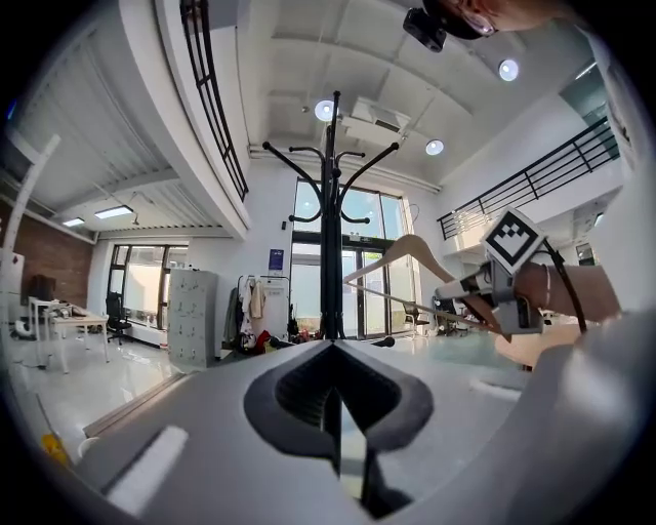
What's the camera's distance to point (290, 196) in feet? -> Point (290, 196) is at a depth of 11.5 feet.
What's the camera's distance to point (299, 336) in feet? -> Point (299, 336) is at a depth of 8.6 feet.
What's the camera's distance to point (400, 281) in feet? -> Point (400, 281) is at a depth of 13.0 feet.
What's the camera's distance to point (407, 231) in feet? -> Point (407, 231) is at a depth of 13.9 feet.
